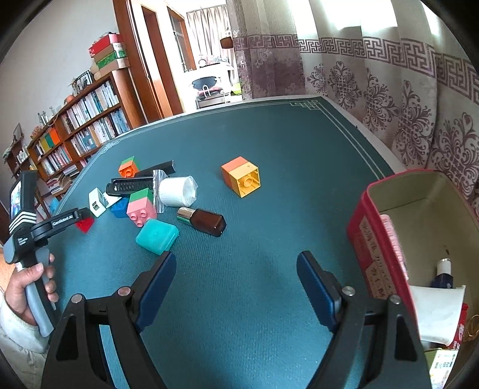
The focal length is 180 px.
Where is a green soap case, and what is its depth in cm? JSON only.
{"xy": [157, 237], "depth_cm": 19.5}
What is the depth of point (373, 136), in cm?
28.7
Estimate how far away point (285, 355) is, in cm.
10.8
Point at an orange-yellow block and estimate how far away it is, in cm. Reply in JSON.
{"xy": [240, 173], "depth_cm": 21.7}
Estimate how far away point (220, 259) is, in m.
0.182
